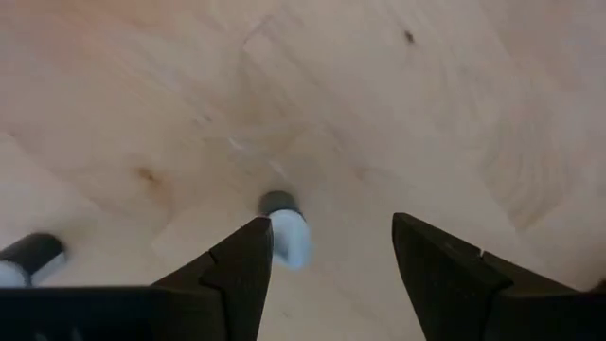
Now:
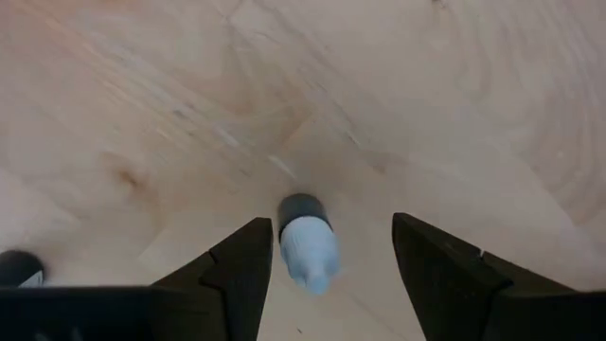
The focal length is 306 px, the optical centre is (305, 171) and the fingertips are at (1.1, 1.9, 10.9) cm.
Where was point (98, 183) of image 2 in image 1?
[120, 178]
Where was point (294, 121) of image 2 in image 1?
[292, 133]
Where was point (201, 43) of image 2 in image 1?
[218, 65]
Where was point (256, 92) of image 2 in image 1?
[262, 108]
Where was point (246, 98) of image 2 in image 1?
[253, 113]
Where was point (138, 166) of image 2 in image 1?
[157, 165]
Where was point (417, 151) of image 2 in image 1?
[390, 162]
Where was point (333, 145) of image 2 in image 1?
[323, 154]
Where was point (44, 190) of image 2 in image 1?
[72, 182]
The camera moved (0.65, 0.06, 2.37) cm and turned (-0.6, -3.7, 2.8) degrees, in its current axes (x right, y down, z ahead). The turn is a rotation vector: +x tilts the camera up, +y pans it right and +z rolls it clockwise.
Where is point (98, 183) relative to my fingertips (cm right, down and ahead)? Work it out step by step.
In image 1: (120, 178)
Lens distortion: small
Without the rotation = (120, 178) rotated by (0.6, 3.7, -2.8) degrees = (147, 183)
Shift in x = 147 - 98 = 49 px
Pixels from centre = 147 - 305 = -158 px
Depth = (focal length * move right - pixels from centre * move ahead) / shift = (306 * 0.65 - (-158) * 2.37) / 49 = (198.9 - (-374.46)) / 49 = 573.36 / 49 = 11.7 cm
Right of the camera = (x - centre x) * depth / focal length = (98 - 305) * 11.7 / 306 = -7.9 cm
Down from the camera = (y - centre y) * depth / focal length = (183 - 171) * 11.7 / 306 = 0.5 cm
From the fingertips = (right, down, depth) - fingertips = (-7.9, 0.5, 11.7) - (1.1, 1.9, 10.9) = (-9.0, -1.4, 0.8) cm
Between the fingers? no
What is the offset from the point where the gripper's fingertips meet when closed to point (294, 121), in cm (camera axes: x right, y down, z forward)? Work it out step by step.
In image 1: (292, 133)
Lens distortion: small
Without the rotation = (292, 133) rotated by (0.6, 3.7, -2.8) degrees = (310, 130)
Shift in x = 310 - 294 = 16 px
Pixels from centre = 310 - 305 = 5 px
Depth = (focal length * move right - pixels from centre * move ahead) / shift = (306 * 0.65 - 5 * 2.37) / 16 = (198.9 - 11.85) / 16 = 187.05 / 16 = 11.7 cm
Right of the camera = (x - centre x) * depth / focal length = (294 - 305) * 11.7 / 306 = -0.4 cm
Down from the camera = (y - centre y) * depth / focal length = (121 - 171) * 11.7 / 306 = -1.9 cm
From the fingertips = (right, down, depth) - fingertips = (-0.4, -1.9, 11.7) - (1.1, 1.9, 10.9) = (-1.5, -3.8, 0.8) cm
Between the fingers? no
